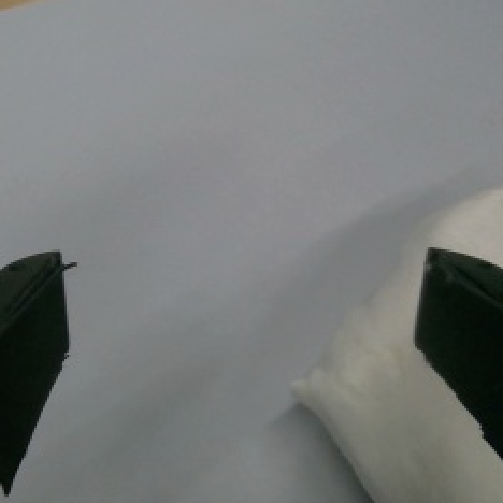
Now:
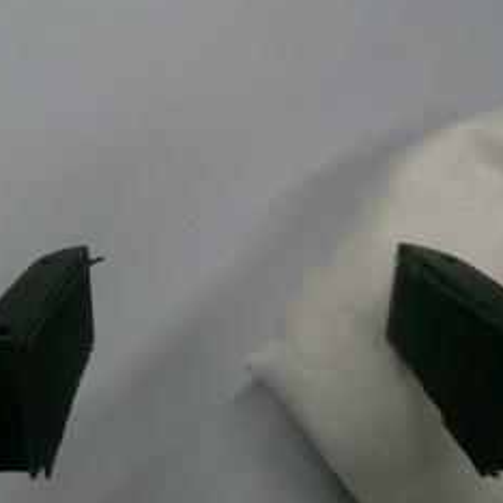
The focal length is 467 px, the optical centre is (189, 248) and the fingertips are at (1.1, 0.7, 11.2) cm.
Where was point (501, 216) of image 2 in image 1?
out of view
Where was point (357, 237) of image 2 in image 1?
[400, 283]
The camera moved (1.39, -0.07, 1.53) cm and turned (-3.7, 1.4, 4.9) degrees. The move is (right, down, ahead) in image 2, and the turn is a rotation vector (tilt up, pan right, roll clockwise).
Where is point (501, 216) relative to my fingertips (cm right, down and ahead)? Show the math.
In image 1: out of view, so can't triangulate
Depth by eye: about 12.5 cm
Right of the camera: about 8.5 cm
Down from the camera: about -0.9 cm
Offset = (right, down, depth) - fingertips = (8.5, -0.9, 12.5) - (1.1, 0.7, 11.2) = (7.4, -1.6, 1.3) cm
Would closing now pinch that exact spot? no
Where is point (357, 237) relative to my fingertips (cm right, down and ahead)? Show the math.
In image 1: (400, 283)
Lens distortion: small
Corrected for the turn = (400, 283) rotated by (3.7, -1.4, -4.9) degrees = (387, 235)
Disparity in x = 387 - 357 = 30 px
Pixels from centre = 387 - 189 = 198 px
Depth = (focal length * move right - pixels from centre * move ahead) / disparity = (467 * 1.39 - 198 * 1.53) / 30 = (649.13 - 302.94) / 30 = 346.19 / 30 = 11.5 cm
Right of the camera = (x - centre x) * depth / focal length = (357 - 189) * 11.5 / 467 = 4.1 cm
Down from the camera = (y - centre y) * depth / focal length = (237 - 248) * 11.5 / 467 = -0.3 cm
Offset = (right, down, depth) - fingertips = (4.1, -0.3, 11.5) - (1.1, 0.7, 11.2) = (3.0, -1.0, 0.3) cm
Would closing now pinch that exact spot? maybe
